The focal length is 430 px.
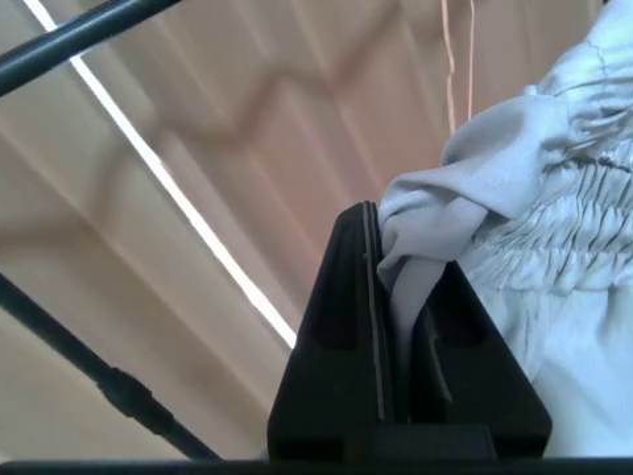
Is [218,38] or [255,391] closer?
[218,38]

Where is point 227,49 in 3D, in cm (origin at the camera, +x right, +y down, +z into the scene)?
(-11.1, -23.5, 54.9)

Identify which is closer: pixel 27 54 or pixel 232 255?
pixel 27 54

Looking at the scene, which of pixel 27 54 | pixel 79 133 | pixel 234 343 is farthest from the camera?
pixel 234 343

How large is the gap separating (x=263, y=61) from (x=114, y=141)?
21.0 cm

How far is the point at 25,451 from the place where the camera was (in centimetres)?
66.4

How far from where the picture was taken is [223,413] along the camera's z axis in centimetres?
80.1

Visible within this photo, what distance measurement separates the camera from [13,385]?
2.039 ft

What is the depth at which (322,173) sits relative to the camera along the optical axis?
0.68 m

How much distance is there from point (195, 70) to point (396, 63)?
283mm

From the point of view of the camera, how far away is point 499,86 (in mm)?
719

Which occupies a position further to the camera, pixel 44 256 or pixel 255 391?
pixel 255 391

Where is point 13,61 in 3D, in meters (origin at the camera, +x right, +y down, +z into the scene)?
(-0.214, -0.125, 0.322)

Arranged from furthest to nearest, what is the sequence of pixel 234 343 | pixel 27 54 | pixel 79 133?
pixel 234 343
pixel 79 133
pixel 27 54

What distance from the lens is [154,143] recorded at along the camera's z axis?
54.4 cm

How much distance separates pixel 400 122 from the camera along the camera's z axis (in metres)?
0.68

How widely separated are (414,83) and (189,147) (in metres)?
0.34

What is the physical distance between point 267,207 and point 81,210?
0.801ft

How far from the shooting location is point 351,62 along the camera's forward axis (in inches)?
24.35

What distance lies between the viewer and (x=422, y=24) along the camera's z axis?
2.018 feet

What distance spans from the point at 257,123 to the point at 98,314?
0.34m

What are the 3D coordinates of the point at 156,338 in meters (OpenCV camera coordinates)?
(-0.248, 0.156, 0.690)

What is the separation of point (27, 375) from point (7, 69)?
18.74 inches
